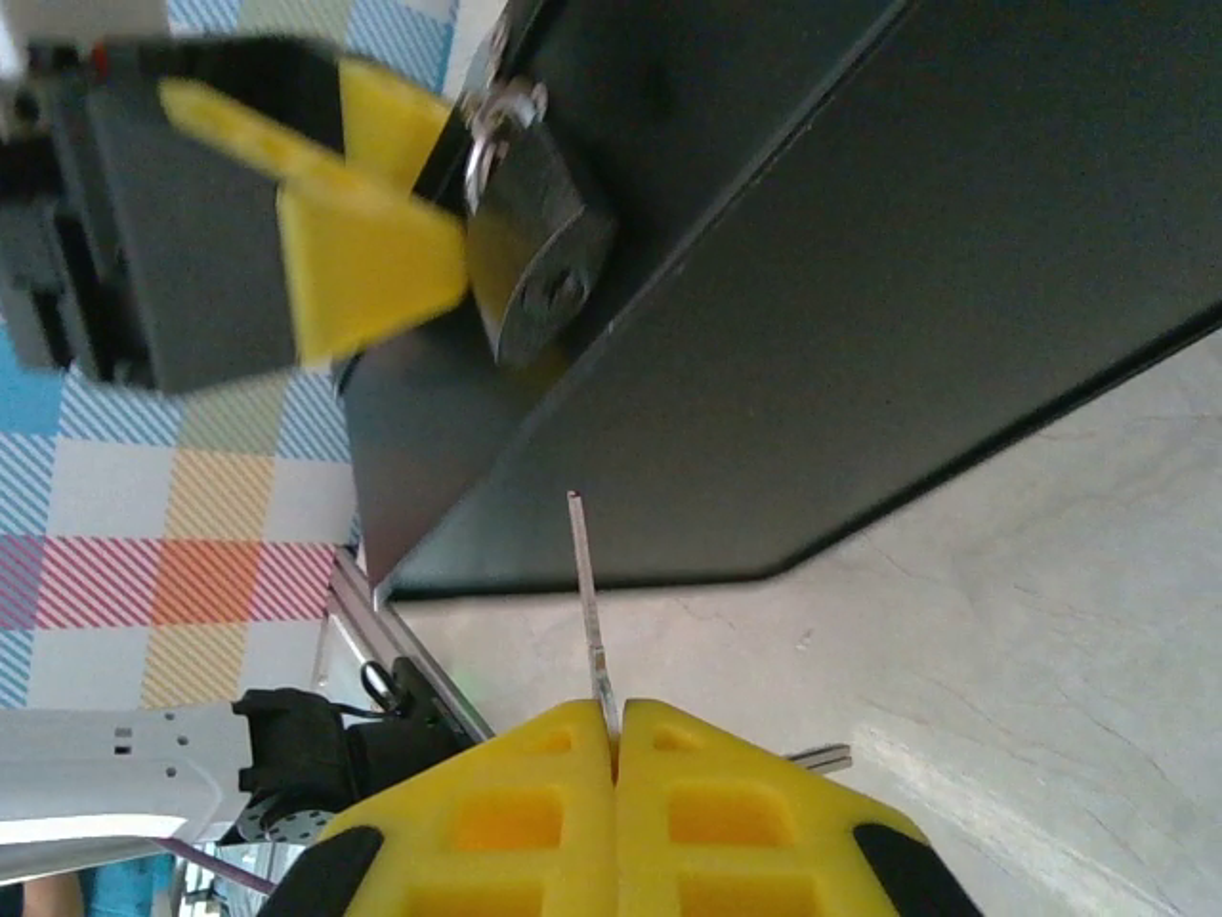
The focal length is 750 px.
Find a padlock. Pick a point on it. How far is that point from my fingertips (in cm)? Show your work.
Where the fingertips would meet: at (614, 744), depth ≈ 9.3 cm
Padlock: at (541, 228), depth ≈ 12.0 cm
Forward = object depth - fingertip depth = 12.0 - 9.3 = 2.7 cm
Right of the fingertips ≈ -1.1 cm
Down from the fingertips ≈ -7.2 cm
Distance = √(forward² + right² + down²) = √(2.7² + (-1.1)² + (-7.2)²) = 7.8 cm
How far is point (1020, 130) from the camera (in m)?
0.108
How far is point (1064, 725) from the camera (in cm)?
22.1
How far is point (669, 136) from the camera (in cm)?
11.7
